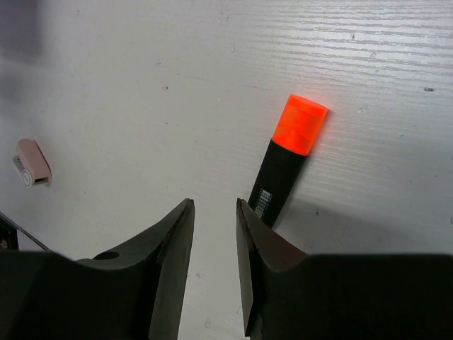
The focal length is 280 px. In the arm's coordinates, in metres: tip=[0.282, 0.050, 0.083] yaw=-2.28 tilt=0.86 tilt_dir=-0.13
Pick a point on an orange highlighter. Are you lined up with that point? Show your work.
Orange highlighter: at (299, 124)
Where the gripper would land if lowered vertically: (262, 183)
Gap right in the image ≈ 0.024 m
Gap up in the image ≈ 0.042 m
Image right, in the arm's axes = (cos(yaw), sin(yaw)) = (cos(-2.28), sin(-2.28)) = (-0.651, -0.759)
Image up, in the arm's axes = (-sin(yaw), cos(yaw)) = (0.759, -0.651)
Move = gap right × image right + gap up × image up = 0.024 × (-0.651, -0.759) + 0.042 × (0.759, -0.651) = (0.016, -0.046) m
Goal = tip + move = (0.282, 0.050) + (0.016, -0.046) = (0.298, 0.004) m
Length of the move = √(0.016² + (-0.046)²) = 0.049 m
Lined up (within 0.02 m)? 0.049 ≥ 0.02, so no
